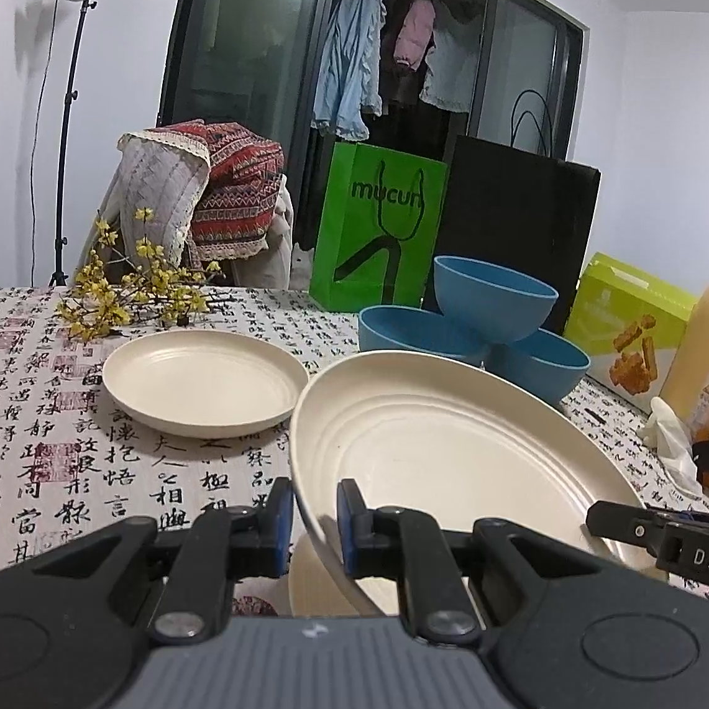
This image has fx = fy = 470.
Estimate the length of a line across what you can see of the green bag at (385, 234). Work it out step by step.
Physical span: about 19.8 cm
Edge pixels: (320, 222), (434, 243)
Span in pixels = sqrt((434 - 320)^2 + (243 - 222)^2) = 116 px
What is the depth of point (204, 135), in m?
1.089
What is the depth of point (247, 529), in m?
0.098
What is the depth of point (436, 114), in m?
2.937
